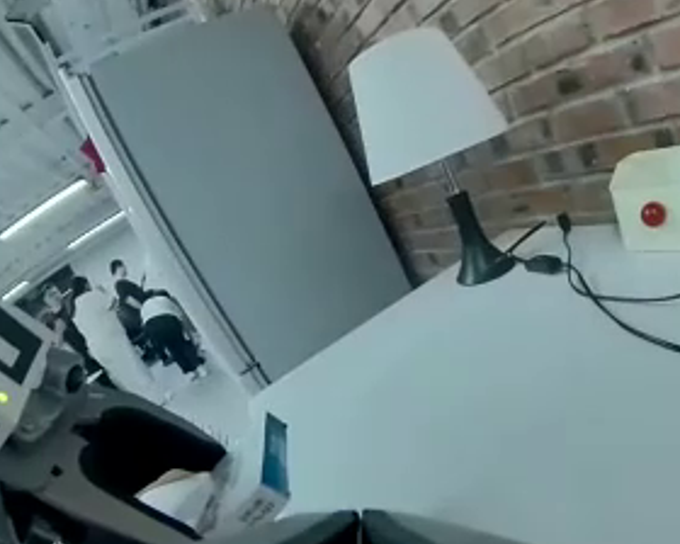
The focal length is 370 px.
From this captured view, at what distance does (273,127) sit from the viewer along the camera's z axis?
92.4 cm

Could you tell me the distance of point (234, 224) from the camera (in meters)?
0.889

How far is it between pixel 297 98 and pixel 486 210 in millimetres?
562

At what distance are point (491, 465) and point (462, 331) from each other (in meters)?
0.221

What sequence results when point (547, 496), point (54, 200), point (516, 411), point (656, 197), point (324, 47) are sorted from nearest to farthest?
1. point (547, 496)
2. point (516, 411)
3. point (656, 197)
4. point (324, 47)
5. point (54, 200)

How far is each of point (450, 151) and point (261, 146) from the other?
0.596 metres

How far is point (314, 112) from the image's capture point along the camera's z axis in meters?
0.967

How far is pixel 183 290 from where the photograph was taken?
86.0 cm

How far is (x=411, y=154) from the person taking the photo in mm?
464

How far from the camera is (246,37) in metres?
0.894

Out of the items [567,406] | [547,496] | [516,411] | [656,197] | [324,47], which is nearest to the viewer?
[547,496]

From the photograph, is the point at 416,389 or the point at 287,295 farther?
the point at 287,295

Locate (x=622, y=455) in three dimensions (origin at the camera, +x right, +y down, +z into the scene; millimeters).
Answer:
(182, 112, 178)

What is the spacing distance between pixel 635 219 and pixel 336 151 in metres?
0.757

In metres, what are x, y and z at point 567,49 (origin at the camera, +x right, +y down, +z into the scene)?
(0.313, -0.331, 0.447)

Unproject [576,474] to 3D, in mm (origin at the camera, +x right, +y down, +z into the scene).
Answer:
(153, 126, 185)

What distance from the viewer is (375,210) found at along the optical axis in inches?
40.79

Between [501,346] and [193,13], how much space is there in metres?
1.692

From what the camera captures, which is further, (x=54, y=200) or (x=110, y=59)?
(x=54, y=200)

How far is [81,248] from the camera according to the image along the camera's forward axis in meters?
4.534

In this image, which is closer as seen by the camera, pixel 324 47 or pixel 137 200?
pixel 137 200

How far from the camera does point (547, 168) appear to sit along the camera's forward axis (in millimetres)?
578

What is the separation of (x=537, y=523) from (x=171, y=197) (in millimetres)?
896
